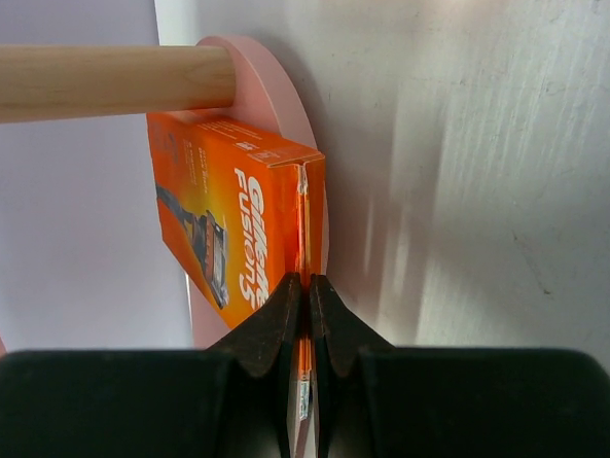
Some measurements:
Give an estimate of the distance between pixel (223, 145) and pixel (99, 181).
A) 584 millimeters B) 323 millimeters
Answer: B
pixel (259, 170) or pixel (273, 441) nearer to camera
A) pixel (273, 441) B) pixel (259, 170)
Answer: A
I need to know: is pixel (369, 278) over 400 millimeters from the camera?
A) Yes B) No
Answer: B
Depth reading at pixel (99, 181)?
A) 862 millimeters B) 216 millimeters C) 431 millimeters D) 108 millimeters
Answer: C
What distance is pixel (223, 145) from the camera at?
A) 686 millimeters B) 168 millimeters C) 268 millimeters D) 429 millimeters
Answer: B
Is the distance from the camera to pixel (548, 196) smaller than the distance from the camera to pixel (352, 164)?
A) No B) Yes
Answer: B
